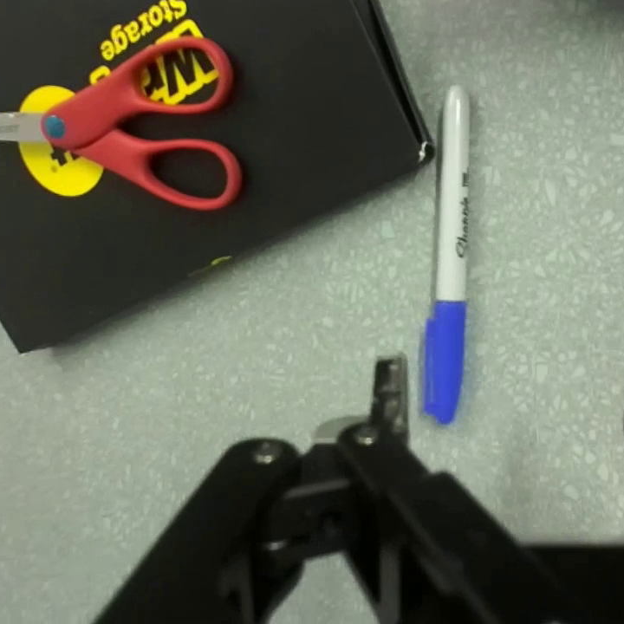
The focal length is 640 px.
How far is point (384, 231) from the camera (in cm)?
28.0
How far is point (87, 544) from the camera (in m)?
0.37
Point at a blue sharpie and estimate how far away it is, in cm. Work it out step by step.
Location: (452, 254)
Edge pixels: (440, 424), (456, 85)
Size in pixels = sqrt((456 - 440)^2 + (424 - 85)^2) = 339 px
Actual size: about 13.9 cm
Distance from the camera = focal length * actual size / size in pixels = 640 * 13.9 / 339 = 26.2 cm
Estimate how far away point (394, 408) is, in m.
0.14
